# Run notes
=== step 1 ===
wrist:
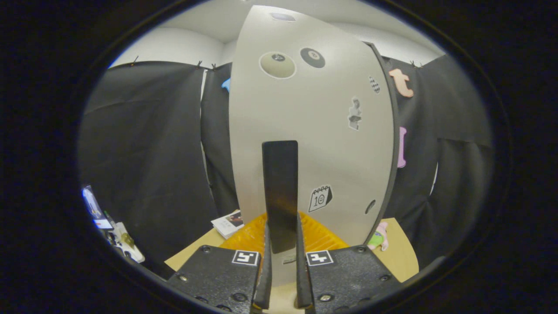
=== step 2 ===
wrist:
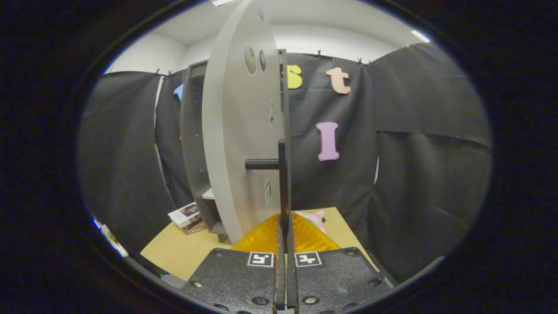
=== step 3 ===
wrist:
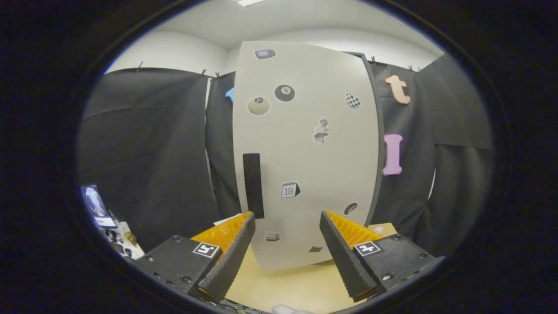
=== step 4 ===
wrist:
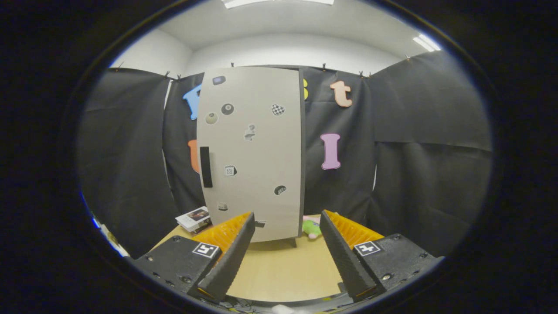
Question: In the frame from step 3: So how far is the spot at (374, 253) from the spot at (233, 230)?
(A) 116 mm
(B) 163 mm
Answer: (A) 116 mm

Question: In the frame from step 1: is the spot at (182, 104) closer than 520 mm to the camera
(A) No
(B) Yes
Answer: (A) No

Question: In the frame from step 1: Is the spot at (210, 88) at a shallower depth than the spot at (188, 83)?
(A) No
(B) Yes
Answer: (A) No

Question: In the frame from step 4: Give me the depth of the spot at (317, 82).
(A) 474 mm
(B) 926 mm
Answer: (B) 926 mm

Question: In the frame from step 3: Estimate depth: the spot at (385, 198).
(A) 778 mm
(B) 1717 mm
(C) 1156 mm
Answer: (A) 778 mm

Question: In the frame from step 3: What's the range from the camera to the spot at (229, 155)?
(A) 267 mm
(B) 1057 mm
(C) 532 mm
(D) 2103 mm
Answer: (B) 1057 mm

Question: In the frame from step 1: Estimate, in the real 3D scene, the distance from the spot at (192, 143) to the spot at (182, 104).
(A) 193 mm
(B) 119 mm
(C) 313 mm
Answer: (C) 313 mm

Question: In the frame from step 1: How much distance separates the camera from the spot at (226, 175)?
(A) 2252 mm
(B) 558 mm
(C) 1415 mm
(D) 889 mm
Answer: (D) 889 mm

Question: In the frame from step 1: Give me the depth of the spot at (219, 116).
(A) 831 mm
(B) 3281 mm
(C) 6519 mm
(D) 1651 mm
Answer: (A) 831 mm

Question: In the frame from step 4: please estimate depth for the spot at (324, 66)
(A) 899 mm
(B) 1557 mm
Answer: (A) 899 mm

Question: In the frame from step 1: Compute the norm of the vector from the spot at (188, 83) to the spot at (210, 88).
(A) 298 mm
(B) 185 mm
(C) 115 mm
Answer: (B) 185 mm

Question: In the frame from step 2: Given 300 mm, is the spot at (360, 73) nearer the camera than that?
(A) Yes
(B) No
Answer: (B) No

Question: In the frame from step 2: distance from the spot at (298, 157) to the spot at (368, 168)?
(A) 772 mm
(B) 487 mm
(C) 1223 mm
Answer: (B) 487 mm

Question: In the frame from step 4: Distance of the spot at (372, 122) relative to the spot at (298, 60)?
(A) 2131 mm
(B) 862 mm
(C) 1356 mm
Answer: (B) 862 mm

